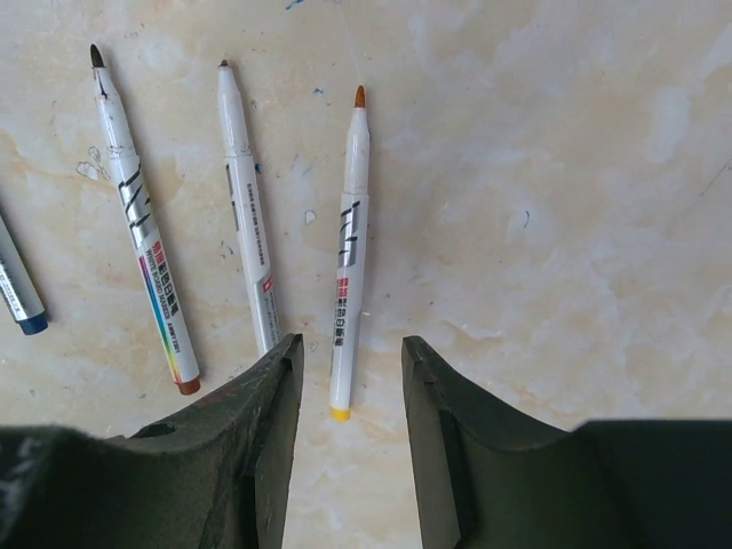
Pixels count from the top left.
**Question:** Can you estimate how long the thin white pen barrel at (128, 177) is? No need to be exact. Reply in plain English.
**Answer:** In real life, the thin white pen barrel at (128, 177) is about 12 cm long.

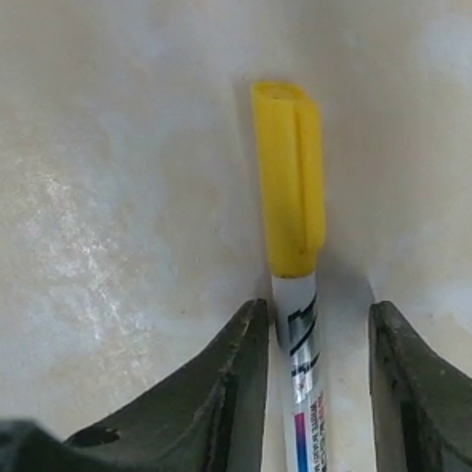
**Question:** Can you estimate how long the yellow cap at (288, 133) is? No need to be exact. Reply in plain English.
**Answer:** In real life, the yellow cap at (288, 133) is about 4 cm long.

